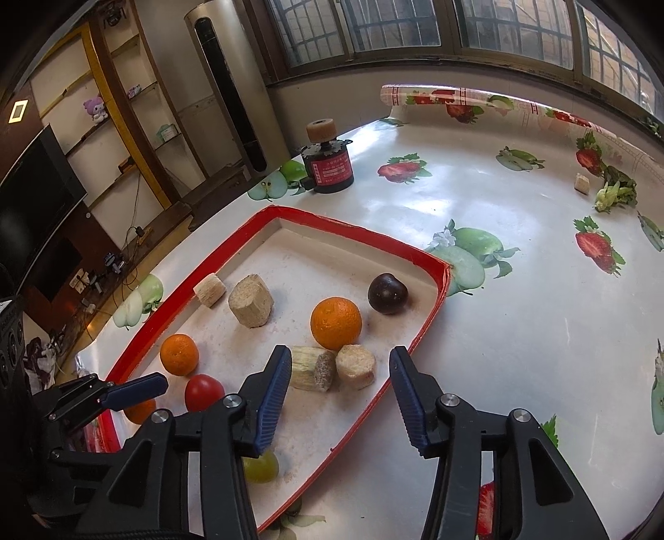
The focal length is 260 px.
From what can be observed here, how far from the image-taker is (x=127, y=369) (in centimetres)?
18.4

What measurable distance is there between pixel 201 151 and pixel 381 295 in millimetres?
2085

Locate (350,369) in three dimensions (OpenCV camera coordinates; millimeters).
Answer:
(7, 49, 144)

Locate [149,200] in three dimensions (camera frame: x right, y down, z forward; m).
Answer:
(-1.456, -0.663, 1.489)

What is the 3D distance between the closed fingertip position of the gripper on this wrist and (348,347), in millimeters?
26

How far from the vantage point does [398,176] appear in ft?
0.99

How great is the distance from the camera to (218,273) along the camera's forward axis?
24.4 cm

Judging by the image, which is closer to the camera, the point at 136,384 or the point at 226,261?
the point at 136,384

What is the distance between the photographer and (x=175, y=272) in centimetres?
27.1

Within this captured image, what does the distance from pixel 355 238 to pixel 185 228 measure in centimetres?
166.7

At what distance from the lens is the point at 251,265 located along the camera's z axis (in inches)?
10.01

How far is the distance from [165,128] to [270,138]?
82.2 centimetres

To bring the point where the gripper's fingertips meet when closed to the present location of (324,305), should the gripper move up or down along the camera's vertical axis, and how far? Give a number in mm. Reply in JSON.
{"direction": "up", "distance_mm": 24}

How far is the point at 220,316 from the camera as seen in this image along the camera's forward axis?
21.9 cm

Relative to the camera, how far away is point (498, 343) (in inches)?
5.82

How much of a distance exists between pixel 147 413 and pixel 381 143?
0.49 meters

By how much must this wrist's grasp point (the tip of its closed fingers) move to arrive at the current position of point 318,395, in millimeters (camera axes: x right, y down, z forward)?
(-14, 35, 27)

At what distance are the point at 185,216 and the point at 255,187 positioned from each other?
1469 millimetres

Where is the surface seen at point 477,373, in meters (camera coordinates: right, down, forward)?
(0.089, 0.056, 0.141)

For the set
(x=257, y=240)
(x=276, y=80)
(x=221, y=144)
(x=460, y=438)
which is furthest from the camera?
(x=221, y=144)

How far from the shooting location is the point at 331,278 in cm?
21.5

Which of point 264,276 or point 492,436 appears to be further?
point 264,276

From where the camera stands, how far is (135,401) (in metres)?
0.13

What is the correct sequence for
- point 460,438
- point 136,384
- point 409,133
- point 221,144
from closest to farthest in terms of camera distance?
point 460,438 → point 136,384 → point 409,133 → point 221,144

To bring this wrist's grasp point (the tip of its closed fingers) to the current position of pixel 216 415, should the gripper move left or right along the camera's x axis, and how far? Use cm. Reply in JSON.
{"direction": "left", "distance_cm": 4.1}

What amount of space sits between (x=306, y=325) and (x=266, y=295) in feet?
0.13
